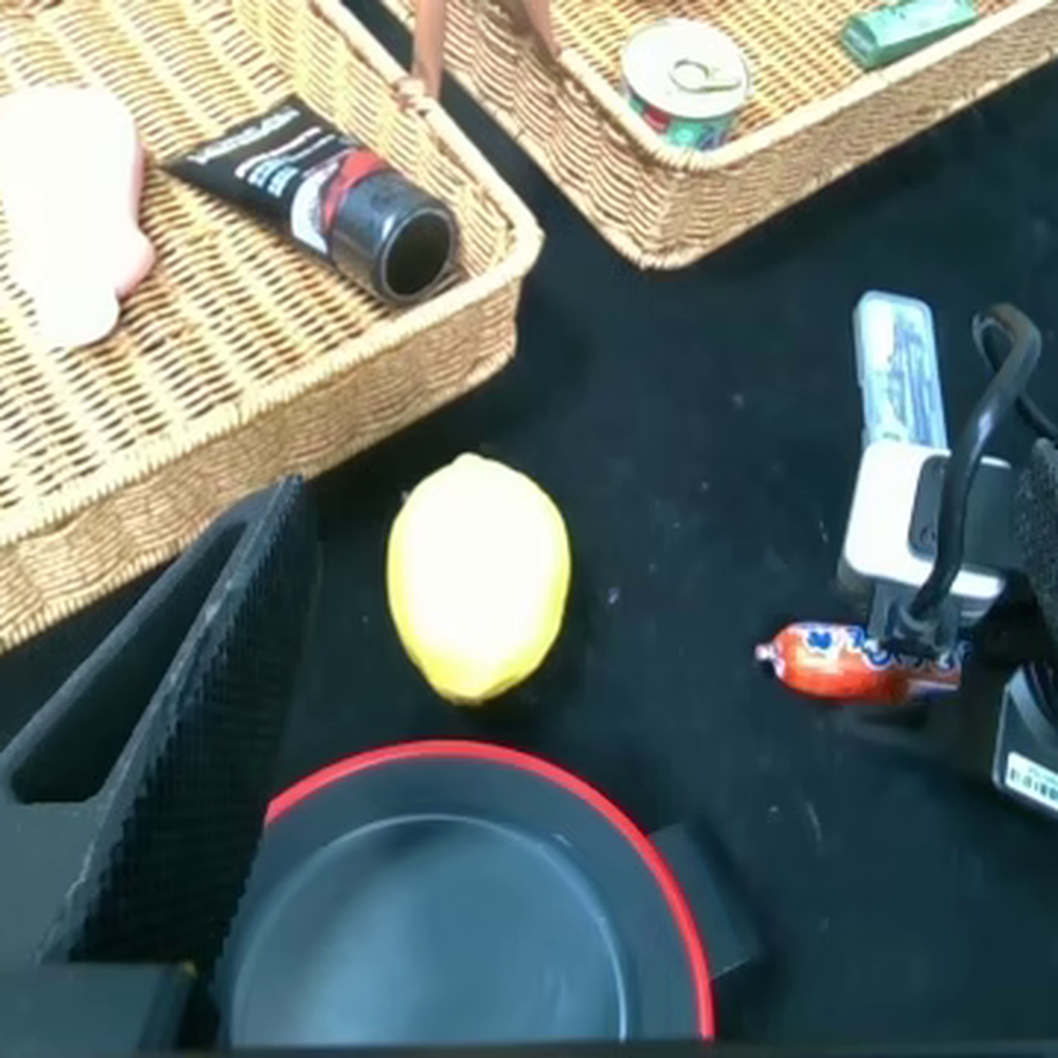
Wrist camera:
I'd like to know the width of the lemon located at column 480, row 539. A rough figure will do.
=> ~6 centimeters
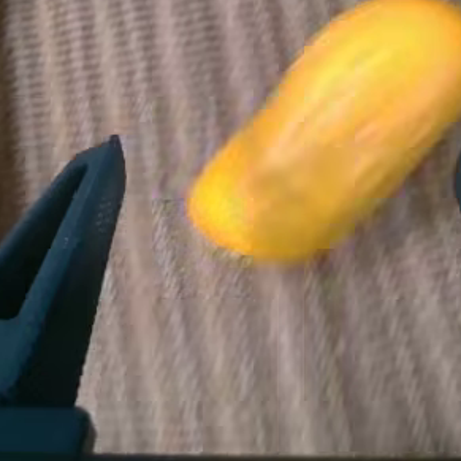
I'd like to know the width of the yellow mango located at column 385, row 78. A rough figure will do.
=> ~5 centimeters
